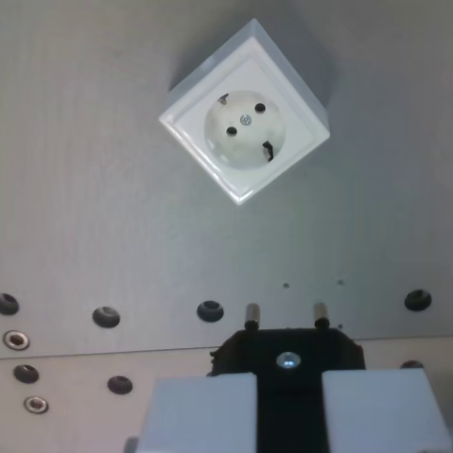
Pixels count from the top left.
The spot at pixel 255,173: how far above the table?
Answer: 5.2 centimeters
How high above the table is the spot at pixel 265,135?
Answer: 3.5 centimeters
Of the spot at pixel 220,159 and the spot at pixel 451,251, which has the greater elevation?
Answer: the spot at pixel 220,159
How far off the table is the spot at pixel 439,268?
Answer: 0.0 centimeters
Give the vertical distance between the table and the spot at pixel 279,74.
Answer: 5.2 centimeters
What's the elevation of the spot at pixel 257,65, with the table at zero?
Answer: 5.2 centimeters
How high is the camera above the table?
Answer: 32.2 centimeters
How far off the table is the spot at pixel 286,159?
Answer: 5.1 centimeters
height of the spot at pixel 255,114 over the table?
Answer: 3.4 centimeters
